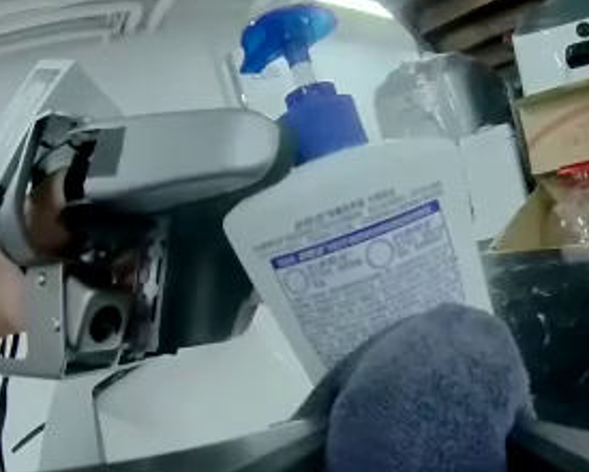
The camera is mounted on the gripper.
- How far off is the white label at (367,264) from whoever took this picture? (in centimeters)
= 10.4
- Checking: how far is the soap dispenser at (315,123) from my camera right now? (in centimeters)
= 11.1
- When you look at this photo, can you tell me which of the two, the spot at pixel (581,260) or the spot at pixel (204,170), is positioned farther away from the camera that took it?
= spot at pixel (581,260)
- Find the distance between the spot at pixel (371,69) and the camera. (in centimeters)
= 342.7
- Checking: how far is the soap dispenser at (315,123) from the spot at pixel (581,260)? (in centimeters)
= 26.8
